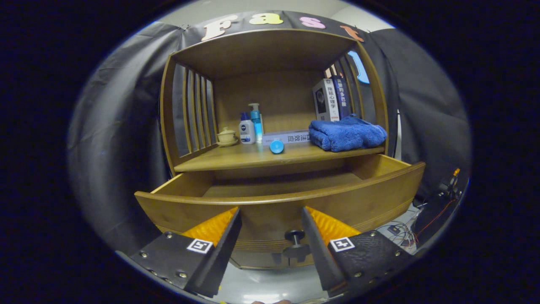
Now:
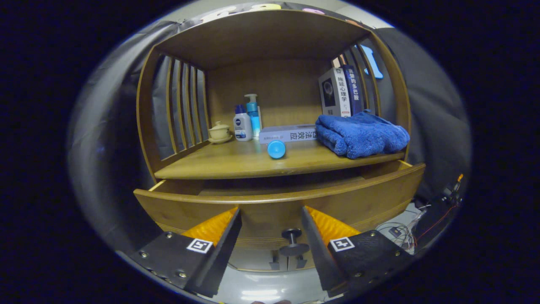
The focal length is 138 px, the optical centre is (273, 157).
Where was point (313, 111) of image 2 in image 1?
[308, 118]
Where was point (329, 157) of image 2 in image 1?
[318, 151]
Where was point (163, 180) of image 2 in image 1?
[179, 173]
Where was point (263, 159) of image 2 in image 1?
[266, 155]
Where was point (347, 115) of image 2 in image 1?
[336, 119]
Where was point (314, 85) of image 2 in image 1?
[309, 94]
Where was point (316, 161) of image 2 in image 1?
[308, 154]
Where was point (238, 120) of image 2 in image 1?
[243, 126]
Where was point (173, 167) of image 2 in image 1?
[188, 163]
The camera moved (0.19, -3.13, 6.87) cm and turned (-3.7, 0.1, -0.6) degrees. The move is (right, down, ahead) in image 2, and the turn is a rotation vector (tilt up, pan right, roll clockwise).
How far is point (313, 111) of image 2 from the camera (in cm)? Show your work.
In image 1: (308, 118)
Lens distortion: too large to triangulate
Depth by eye ≈ 49.2 cm
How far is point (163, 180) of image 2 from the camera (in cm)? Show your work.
In image 1: (179, 173)
Lens distortion: too large to triangulate
Depth by eye ≈ 21.4 cm
